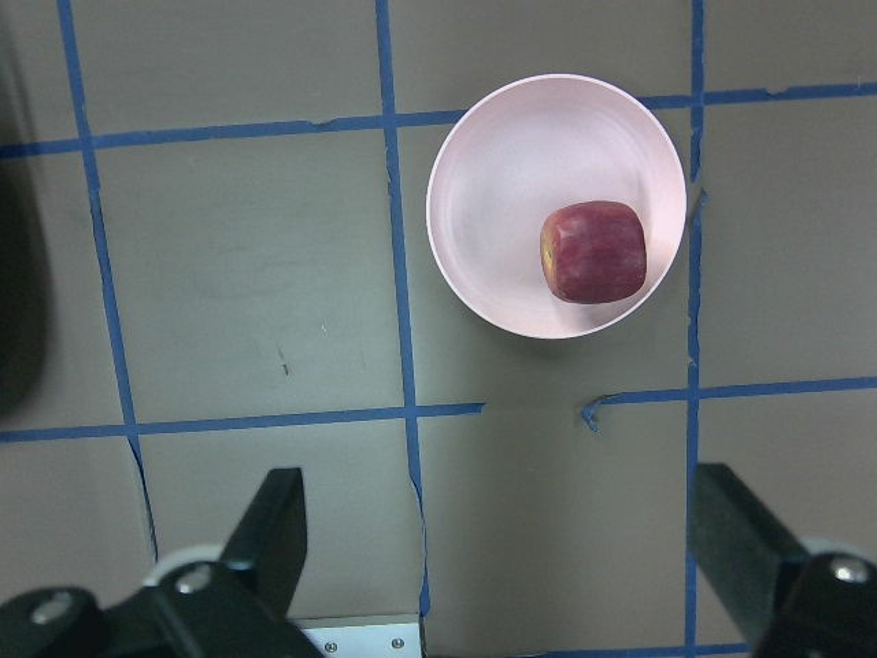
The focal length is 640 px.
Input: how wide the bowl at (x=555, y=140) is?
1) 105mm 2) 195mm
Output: 2)
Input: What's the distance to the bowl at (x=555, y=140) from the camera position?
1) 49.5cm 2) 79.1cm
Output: 1)
